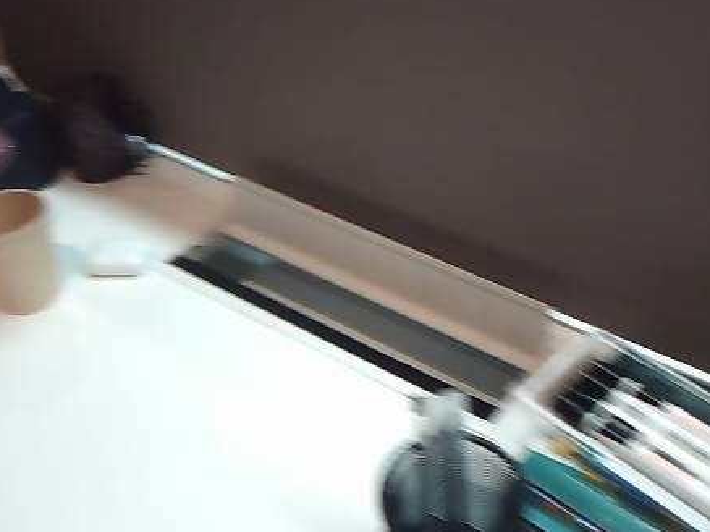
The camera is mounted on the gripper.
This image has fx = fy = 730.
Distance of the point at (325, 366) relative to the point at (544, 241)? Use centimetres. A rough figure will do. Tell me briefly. Best guess: 22 centimeters.
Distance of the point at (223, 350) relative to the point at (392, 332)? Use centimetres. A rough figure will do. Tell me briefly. Best guess: 15 centimeters.
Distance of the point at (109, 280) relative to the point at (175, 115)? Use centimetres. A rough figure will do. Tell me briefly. Best guess: 22 centimeters.
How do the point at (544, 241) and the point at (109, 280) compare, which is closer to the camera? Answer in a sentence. The point at (544, 241) is closer to the camera.
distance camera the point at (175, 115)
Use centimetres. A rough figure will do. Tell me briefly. 86 centimeters, roughly.
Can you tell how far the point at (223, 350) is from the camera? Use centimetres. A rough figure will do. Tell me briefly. Around 67 centimeters.
